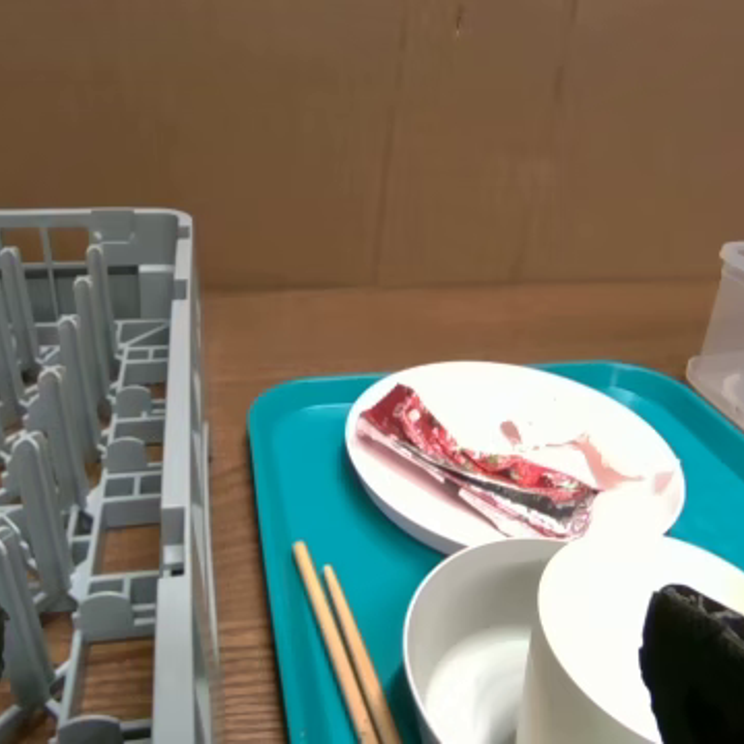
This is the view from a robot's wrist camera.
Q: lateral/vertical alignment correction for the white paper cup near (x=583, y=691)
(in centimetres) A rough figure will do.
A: 7 centimetres to the right / 8 centimetres down
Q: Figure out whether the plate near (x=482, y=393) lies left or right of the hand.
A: right
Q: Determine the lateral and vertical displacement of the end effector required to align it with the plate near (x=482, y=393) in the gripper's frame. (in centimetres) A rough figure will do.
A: 10 centimetres to the right / 14 centimetres down
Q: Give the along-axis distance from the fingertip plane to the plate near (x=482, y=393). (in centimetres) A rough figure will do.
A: about 32 centimetres
